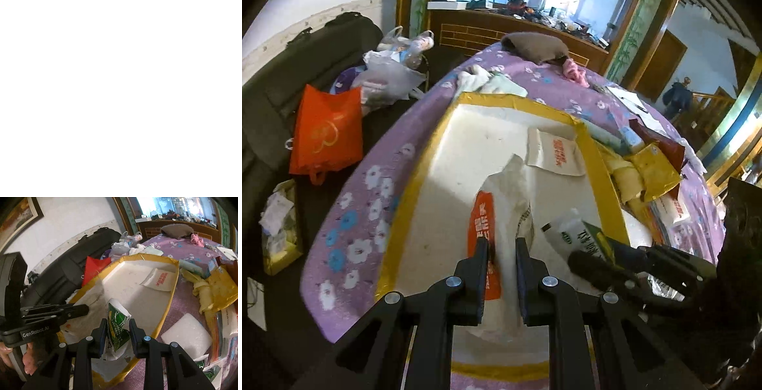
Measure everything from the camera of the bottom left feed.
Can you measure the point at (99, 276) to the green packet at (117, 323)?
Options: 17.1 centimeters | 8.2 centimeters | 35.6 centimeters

17.1 centimeters

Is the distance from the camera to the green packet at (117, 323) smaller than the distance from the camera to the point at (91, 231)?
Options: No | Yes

Yes

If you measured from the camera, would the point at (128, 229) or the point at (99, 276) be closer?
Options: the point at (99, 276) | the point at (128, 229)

the point at (99, 276)

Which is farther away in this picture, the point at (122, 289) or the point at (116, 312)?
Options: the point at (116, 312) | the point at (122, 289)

the point at (122, 289)

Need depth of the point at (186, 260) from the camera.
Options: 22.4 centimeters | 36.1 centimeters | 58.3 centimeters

22.4 centimeters

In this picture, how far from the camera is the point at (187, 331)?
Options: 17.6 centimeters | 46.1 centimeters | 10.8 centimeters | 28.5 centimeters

10.8 centimeters

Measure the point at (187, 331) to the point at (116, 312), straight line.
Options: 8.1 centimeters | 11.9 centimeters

11.9 centimeters

